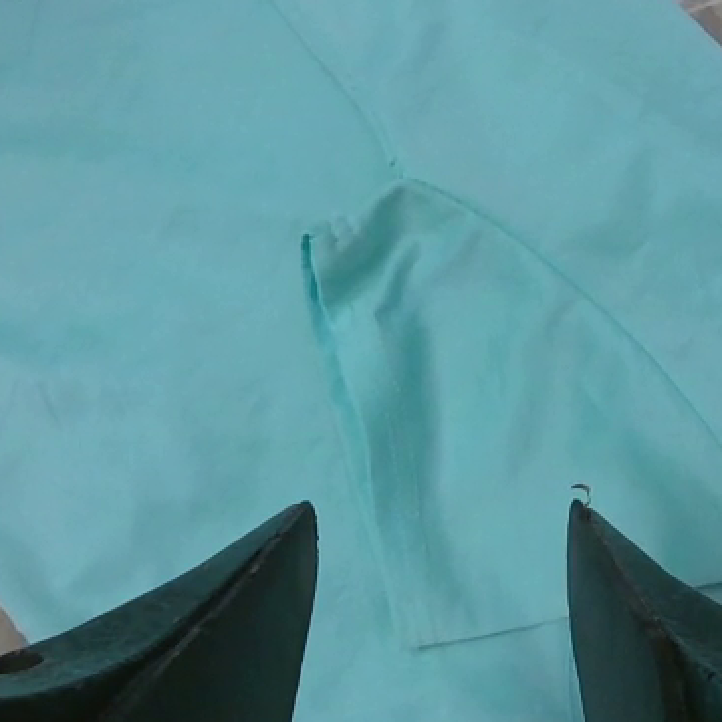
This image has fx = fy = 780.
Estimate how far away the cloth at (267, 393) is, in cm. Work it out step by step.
Actual span ~ 35.0 cm
Edges: (9, 609), (700, 33)
Apparent span = sqrt((700 - 9)**2 + (609 - 33)**2) = 900 px
Depth = focal length * actual span / apparent span = 780 * 35.0 / 900 = 30.3 cm
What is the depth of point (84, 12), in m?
0.306
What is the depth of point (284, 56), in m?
0.289
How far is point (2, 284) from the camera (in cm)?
32.2
